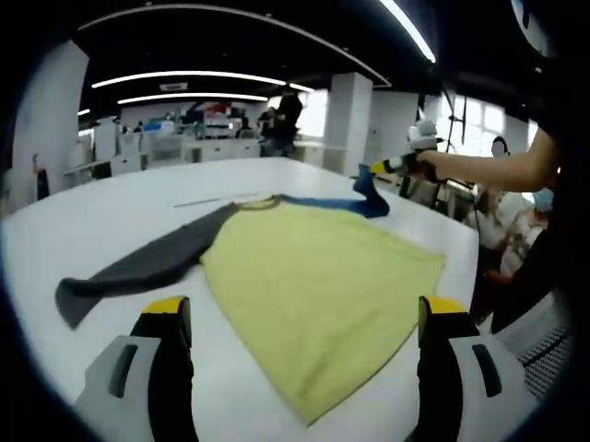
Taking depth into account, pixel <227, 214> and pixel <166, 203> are 19.9 centimeters apart.
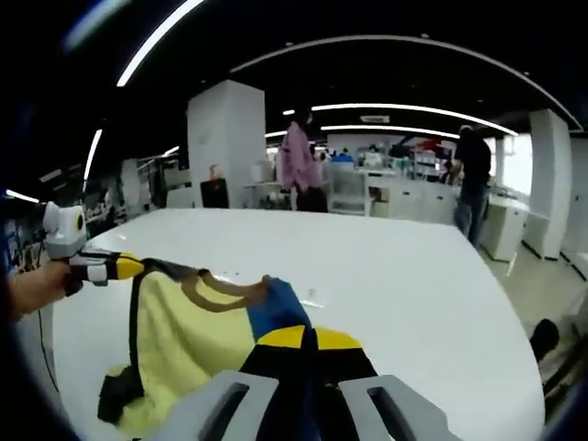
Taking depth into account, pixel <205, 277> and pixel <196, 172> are 325.2 centimeters apart.
